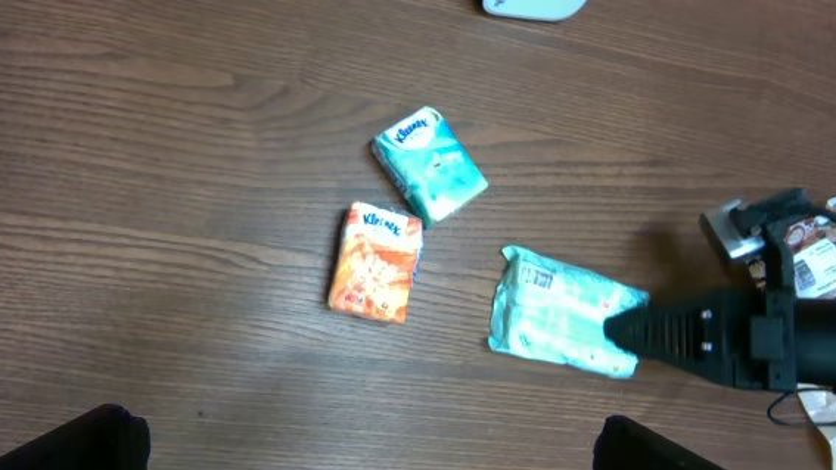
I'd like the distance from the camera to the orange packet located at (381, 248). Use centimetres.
31.9 centimetres
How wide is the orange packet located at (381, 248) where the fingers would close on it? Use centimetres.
5.3 centimetres
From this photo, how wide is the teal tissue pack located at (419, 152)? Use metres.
0.055 metres
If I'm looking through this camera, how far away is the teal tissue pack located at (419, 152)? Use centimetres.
33.8 centimetres
